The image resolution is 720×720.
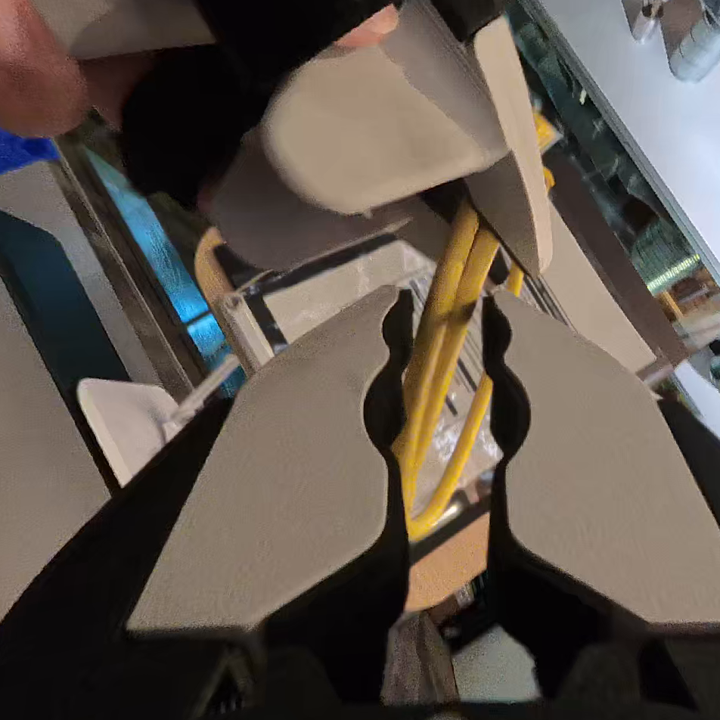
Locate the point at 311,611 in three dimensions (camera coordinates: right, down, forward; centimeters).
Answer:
(-0.4, 2.7, 6.9)

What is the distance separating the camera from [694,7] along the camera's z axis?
2.742m

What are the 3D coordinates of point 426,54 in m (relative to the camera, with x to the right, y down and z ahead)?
(0.014, -0.059, 0.113)

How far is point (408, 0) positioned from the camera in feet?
0.363

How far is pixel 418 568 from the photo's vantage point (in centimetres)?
45.6

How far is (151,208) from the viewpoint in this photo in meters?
4.079

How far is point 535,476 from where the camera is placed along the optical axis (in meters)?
0.079

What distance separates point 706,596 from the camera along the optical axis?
0.205 feet

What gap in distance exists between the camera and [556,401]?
0.299ft

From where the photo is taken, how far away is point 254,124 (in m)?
0.129

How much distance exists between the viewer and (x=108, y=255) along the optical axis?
3018 mm
